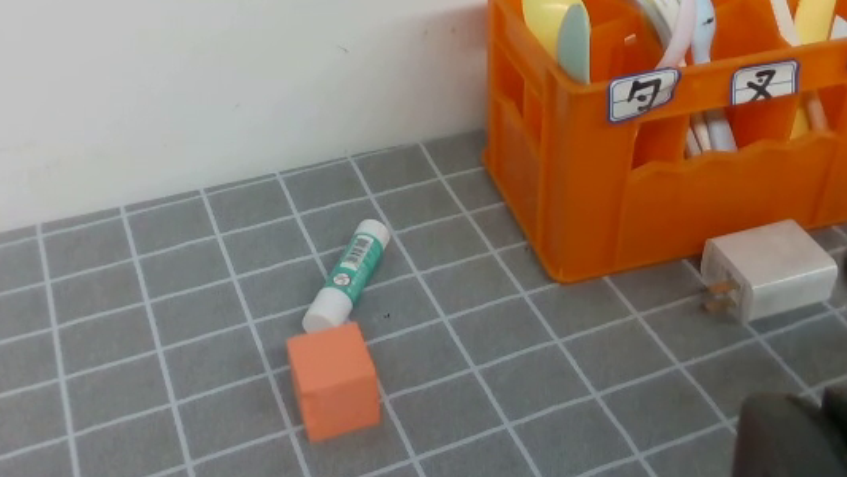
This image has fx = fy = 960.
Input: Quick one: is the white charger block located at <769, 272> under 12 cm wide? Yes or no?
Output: yes
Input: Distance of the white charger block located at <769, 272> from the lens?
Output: Approximately 517 mm.
